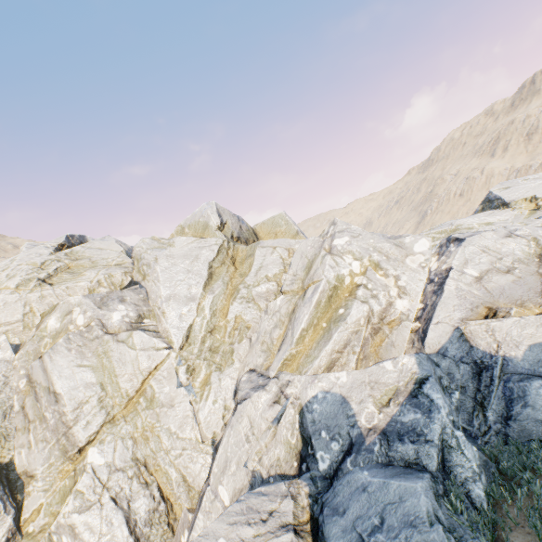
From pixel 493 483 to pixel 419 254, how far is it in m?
7.49

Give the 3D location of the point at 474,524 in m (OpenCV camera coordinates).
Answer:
(3.68, 4.58, 5.42)

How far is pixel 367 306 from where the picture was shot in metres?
10.8

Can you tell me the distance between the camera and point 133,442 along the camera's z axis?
1361cm

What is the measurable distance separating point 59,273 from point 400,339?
21.8 metres

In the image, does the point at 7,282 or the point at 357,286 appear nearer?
the point at 357,286

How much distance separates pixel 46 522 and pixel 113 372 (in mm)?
6553

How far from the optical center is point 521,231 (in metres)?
10.7

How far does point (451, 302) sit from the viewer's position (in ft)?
33.0

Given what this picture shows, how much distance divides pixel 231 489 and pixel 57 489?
9.65m

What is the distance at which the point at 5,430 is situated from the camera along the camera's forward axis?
15.5 meters

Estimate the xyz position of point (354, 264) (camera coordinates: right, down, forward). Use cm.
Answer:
(351, -30, 1234)

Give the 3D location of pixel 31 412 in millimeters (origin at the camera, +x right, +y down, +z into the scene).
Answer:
(-12351, 7279, 15622)

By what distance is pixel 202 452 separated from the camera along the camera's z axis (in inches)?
506

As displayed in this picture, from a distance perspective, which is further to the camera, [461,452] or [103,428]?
[103,428]

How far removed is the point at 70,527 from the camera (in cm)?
1248

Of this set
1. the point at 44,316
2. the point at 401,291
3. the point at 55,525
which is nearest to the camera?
the point at 401,291

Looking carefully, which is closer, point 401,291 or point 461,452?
point 461,452

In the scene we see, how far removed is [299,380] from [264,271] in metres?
8.10

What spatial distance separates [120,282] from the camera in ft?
65.4

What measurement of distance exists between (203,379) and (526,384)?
12024mm

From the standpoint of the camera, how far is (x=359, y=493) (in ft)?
21.4

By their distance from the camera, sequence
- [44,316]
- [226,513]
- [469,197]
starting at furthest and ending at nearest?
[469,197], [44,316], [226,513]
